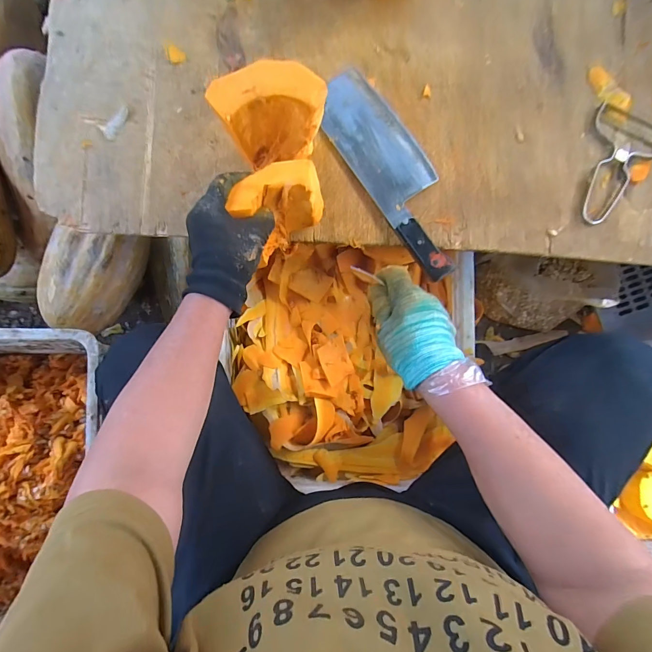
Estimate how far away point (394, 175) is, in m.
0.432
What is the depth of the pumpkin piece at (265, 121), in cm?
41.1
